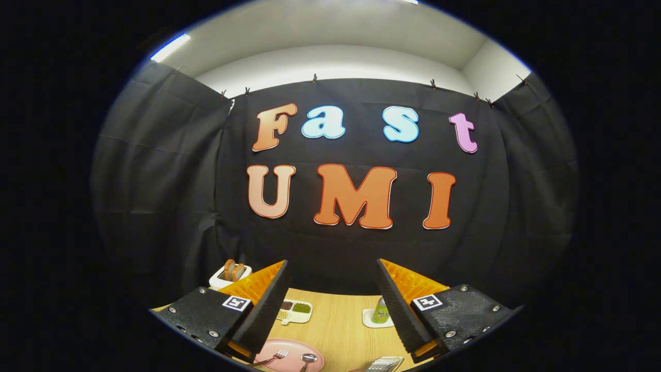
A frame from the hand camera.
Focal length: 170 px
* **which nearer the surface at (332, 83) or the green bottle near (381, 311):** green bottle near (381, 311)
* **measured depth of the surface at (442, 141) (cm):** 66.1
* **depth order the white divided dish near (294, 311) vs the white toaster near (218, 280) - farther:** white divided dish
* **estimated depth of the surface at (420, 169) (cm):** 68.5
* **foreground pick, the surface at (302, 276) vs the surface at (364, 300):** surface at (364, 300)
